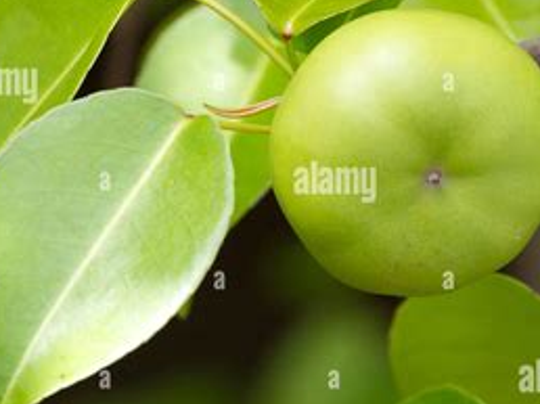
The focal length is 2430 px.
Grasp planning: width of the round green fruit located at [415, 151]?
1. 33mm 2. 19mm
1. 33mm
